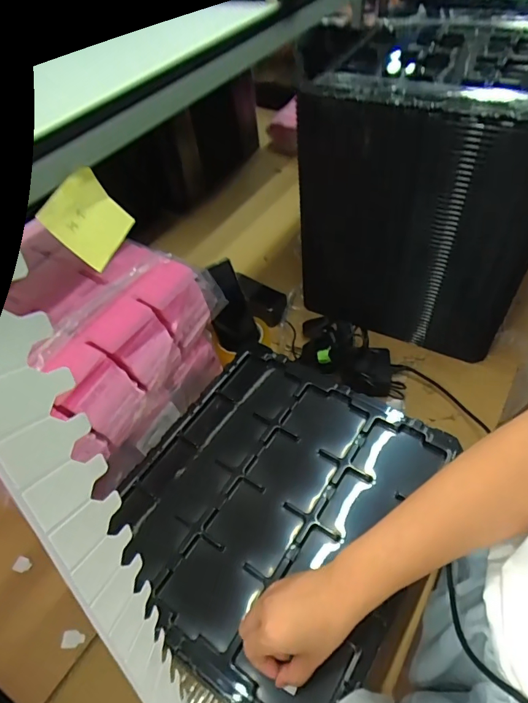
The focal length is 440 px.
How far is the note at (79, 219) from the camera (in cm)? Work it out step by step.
Edges: (57, 188), (120, 245)
Physical size ≈ 8.9 cm
Size in the image = √((120 − 57)² + (245 − 188)²) = 85 px
Distance = focal length × physical size ÷ size in the image = 440 × 8.9 ÷ 85 = 46.1 cm
